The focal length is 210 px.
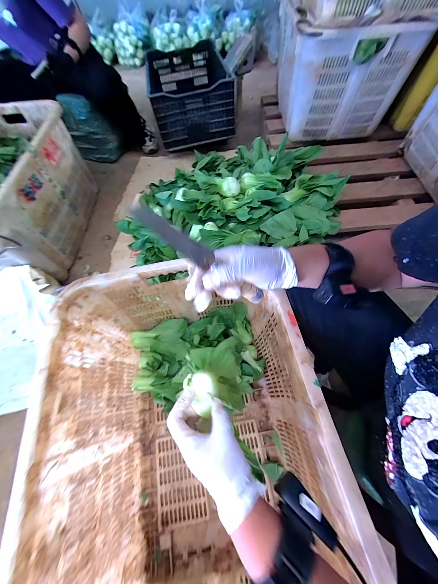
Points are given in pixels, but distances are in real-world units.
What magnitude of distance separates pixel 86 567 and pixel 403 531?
506mm

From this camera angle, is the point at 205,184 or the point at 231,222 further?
the point at 205,184

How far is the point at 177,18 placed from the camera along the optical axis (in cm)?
143.3

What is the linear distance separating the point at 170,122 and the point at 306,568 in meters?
1.32

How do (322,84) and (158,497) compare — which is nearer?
(158,497)

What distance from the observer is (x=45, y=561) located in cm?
29.5

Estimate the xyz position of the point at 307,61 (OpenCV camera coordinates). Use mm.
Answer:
(296, -773, 688)

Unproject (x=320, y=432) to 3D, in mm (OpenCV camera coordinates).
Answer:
(154, 214, 312)

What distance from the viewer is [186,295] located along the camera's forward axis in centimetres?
26.1

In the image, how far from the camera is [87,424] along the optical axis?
0.43 m

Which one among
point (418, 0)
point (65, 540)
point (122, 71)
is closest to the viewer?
point (65, 540)

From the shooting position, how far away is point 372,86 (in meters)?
0.78

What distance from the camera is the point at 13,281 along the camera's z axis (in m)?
0.77

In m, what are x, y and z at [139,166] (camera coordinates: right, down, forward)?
(-0.439, -0.688, 1.129)

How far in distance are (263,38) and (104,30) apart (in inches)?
49.59

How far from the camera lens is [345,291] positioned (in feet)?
0.87

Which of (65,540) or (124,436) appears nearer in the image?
(65,540)

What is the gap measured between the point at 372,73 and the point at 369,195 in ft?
1.37

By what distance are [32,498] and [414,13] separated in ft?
4.81

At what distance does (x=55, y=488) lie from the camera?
0.33 m

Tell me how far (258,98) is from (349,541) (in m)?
2.00

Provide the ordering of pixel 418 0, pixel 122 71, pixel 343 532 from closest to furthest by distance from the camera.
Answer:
1. pixel 343 532
2. pixel 418 0
3. pixel 122 71

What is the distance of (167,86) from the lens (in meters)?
1.19
